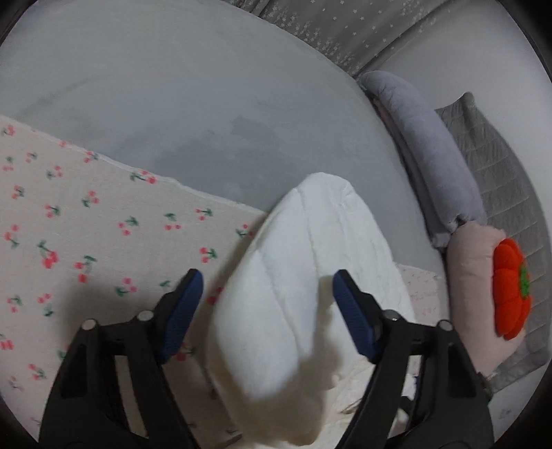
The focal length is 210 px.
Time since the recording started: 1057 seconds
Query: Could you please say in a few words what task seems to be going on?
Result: Handling a white cloth
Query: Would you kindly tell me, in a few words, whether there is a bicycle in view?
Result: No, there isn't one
Query: depth from camera for point (315, 78)
Measure in centimeters. Roughly is fine. Say it as you would aloud.
Result: forty-two centimetres
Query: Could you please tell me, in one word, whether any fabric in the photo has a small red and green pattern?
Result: Yes
Query: Give me the range from the camera to point (409, 270). Measure in centimeters. Roughly is fine. Say it as you would aloud.
Result: thirty centimetres
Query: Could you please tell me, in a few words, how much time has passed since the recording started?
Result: 1057 seconds
Query: Point (107, 227) — depth? Measure in centimeters. Roughly is fine. Say it as you would aloud.
Result: nine centimetres
Query: Where along the depth axis is the spot at (172, 103), counting from the camera? Measure in centimeters. Roughly is fine. Say it as you would aloud.
Result: fifteen centimetres
